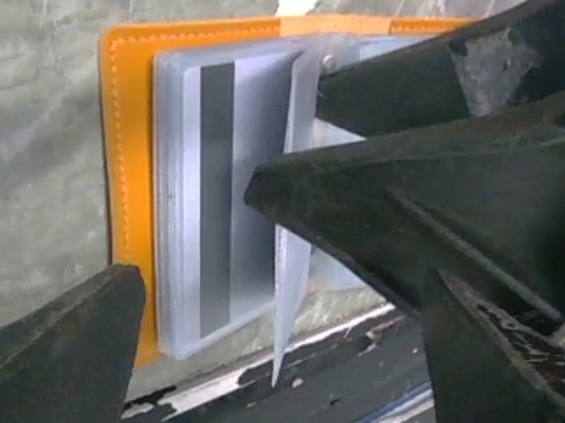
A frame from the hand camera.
Find the left/right offset of the grey credit card at (207, 192) relative to the tips of the gripper. (in m) Use signs: + is right.
-0.032
Camera-to-grey credit card at (207, 192) range (m)?
0.207
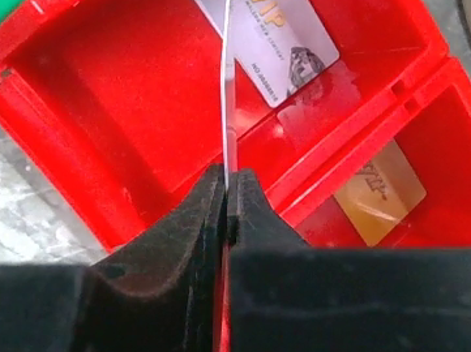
Find the left/right offset of the gold-orange card at (379, 192) relative to the tips of the gripper. (in m) Count right as positive.
+0.081
Camera-to-gold-orange card at (379, 192) range (m)?
0.313
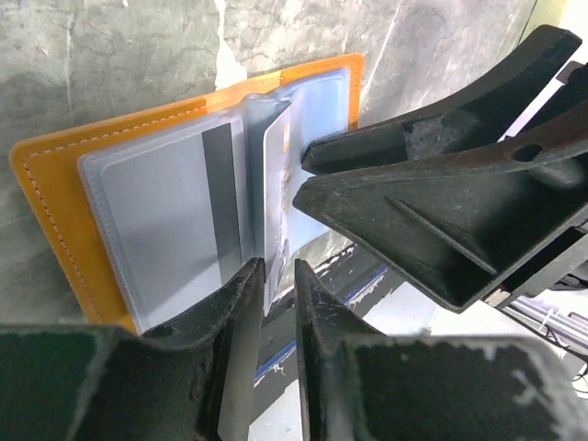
Find the left/right offset of the striped card at (175, 220) relative to the tips of the gripper. (in m) Positive means right.
-0.046
Camera-to-striped card at (175, 220) range (m)?
0.137
